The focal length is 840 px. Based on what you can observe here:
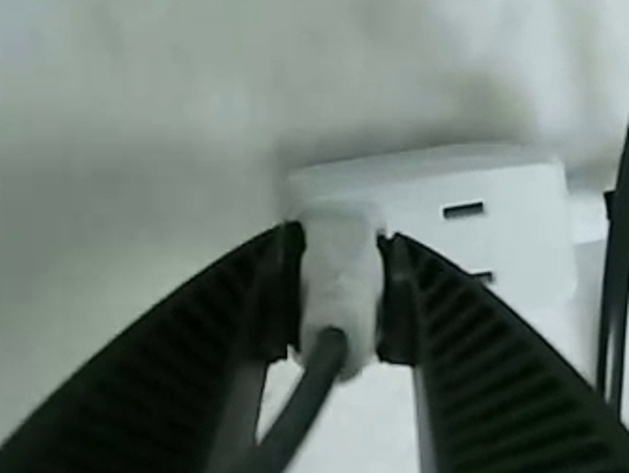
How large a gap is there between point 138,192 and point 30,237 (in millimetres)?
22

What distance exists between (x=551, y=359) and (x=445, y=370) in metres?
0.013

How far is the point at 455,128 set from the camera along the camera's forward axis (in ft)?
0.520

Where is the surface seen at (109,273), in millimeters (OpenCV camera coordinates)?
(-39, 7, 166)

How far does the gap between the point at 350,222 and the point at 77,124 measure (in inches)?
2.29

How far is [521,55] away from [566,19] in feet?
0.035

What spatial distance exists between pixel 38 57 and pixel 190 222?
41 mm

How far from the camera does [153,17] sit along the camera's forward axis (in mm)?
155

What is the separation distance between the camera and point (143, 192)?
0.533 feet

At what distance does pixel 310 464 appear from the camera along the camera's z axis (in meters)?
0.174

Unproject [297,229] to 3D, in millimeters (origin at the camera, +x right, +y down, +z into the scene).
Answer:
(-3, -1, 137)

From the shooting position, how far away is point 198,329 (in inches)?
4.42

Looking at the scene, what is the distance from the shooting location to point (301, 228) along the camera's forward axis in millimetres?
137

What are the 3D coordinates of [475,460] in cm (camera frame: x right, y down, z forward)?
(1.7, 2.3, 8.9)

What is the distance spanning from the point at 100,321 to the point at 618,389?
3.95 inches

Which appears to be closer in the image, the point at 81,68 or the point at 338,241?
the point at 338,241

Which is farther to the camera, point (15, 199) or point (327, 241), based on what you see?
point (15, 199)

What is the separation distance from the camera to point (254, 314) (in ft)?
0.380

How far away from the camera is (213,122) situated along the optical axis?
0.522ft

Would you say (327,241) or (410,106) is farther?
(410,106)

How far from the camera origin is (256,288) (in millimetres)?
120
